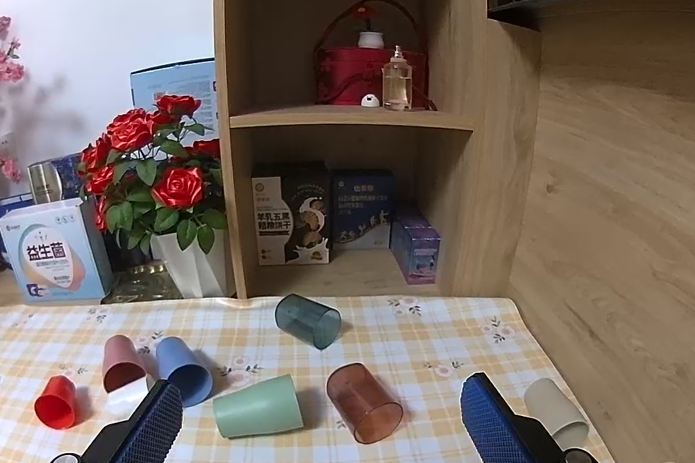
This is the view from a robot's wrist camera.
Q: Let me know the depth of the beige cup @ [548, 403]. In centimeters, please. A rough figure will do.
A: 42 cm
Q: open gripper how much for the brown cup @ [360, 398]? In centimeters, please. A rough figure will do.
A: 7 cm
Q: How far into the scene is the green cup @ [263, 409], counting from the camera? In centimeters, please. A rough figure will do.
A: 45 cm
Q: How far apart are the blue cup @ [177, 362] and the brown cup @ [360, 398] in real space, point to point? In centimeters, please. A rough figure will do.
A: 25 cm
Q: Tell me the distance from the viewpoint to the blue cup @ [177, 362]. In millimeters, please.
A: 492 mm
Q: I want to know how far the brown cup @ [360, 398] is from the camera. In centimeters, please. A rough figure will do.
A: 46 cm
